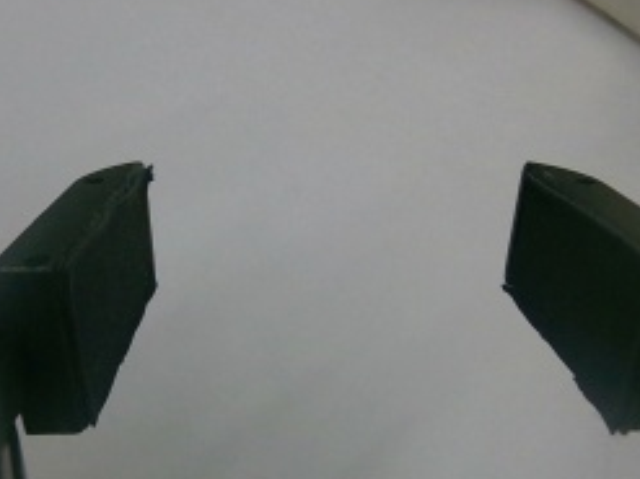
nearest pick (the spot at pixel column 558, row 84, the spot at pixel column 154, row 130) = spot at pixel column 154, row 130
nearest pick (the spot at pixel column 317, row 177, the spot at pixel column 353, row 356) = spot at pixel column 353, row 356
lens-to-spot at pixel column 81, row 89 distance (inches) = 10.0
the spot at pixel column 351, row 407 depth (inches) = 7.7
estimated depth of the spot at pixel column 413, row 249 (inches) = 9.5
